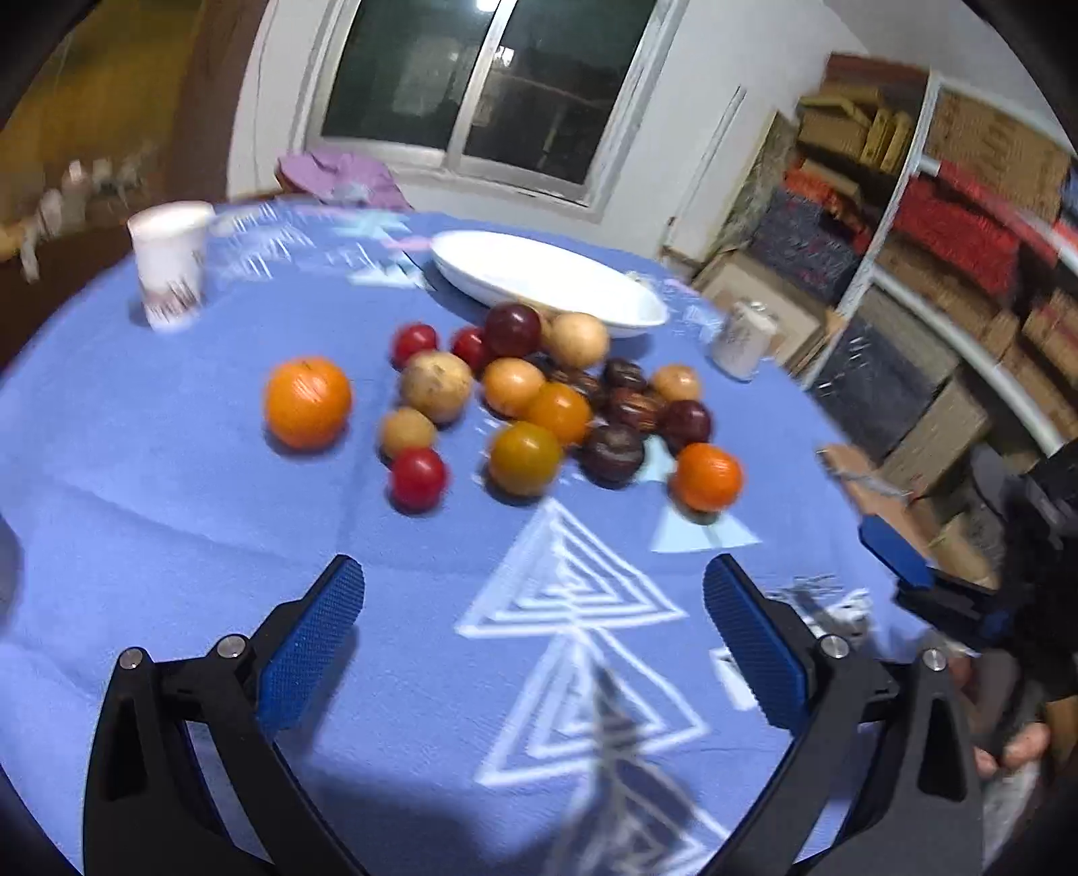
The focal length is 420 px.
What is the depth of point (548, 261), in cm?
49.8
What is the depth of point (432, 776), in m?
0.102
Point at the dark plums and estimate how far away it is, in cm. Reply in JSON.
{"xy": [612, 453], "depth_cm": 23.5}
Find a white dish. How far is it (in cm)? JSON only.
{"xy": [546, 277], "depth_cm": 48.4}
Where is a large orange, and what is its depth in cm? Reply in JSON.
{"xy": [308, 403], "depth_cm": 17.4}
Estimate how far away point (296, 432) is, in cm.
17.7
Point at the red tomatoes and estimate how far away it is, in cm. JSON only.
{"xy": [418, 477], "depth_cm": 18.0}
